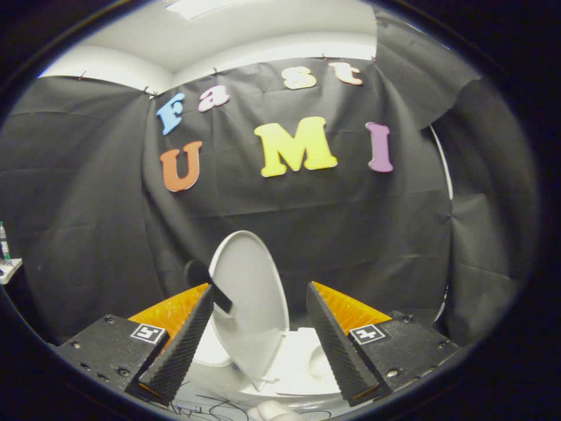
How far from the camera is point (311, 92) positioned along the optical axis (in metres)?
0.899

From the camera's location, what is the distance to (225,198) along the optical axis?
3.466 ft

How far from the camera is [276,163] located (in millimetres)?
984

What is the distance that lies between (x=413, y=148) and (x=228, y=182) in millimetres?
1110

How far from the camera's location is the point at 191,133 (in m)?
1.057

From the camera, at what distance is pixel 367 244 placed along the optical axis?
0.957 metres

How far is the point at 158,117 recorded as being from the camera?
3.565 feet

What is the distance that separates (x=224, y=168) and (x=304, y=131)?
20.23 inches

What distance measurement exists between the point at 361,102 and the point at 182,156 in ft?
3.953

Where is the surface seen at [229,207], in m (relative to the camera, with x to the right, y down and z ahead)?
(-0.293, -0.022, 1.058)

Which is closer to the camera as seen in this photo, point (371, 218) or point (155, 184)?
point (371, 218)

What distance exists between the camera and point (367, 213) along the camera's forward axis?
941mm

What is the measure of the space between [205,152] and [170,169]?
11.85 inches

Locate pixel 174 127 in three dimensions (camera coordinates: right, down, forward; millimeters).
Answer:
(-736, -690, 1056)

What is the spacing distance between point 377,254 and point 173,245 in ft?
4.310

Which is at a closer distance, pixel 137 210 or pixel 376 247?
pixel 376 247

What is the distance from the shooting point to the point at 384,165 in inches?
34.73

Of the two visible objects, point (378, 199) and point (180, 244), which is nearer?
point (378, 199)

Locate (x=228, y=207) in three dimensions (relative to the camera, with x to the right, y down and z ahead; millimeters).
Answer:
(-297, -18, 1058)

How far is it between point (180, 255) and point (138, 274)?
421 millimetres

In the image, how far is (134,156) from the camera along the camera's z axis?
1047mm
